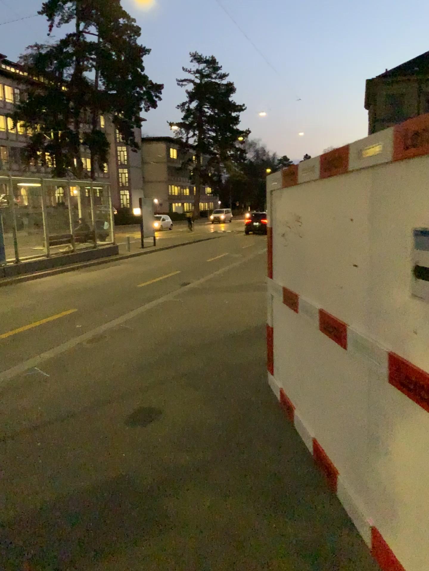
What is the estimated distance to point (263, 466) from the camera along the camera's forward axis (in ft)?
10.8

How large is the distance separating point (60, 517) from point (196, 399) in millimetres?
1848

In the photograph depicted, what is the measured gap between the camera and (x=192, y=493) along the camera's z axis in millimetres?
3033

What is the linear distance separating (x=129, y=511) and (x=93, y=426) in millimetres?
1233

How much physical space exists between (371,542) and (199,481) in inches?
45.4

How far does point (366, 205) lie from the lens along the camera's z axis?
2.36 m

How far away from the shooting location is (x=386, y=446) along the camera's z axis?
2242 mm

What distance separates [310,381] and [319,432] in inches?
14.5

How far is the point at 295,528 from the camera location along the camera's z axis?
8.69ft

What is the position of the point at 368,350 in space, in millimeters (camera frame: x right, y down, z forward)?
(792, 363, 2422)

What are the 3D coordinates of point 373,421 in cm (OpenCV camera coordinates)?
(80, 72, 239)

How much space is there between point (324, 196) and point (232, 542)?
2.10 metres

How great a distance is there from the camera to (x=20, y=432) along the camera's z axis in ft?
12.8

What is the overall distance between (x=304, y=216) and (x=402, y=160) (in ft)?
4.94

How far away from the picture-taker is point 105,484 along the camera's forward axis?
317cm

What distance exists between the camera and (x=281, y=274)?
4.07 metres

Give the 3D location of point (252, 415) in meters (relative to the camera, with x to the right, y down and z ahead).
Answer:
(0.34, 1.19, 4.14)

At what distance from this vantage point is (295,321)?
12.5ft
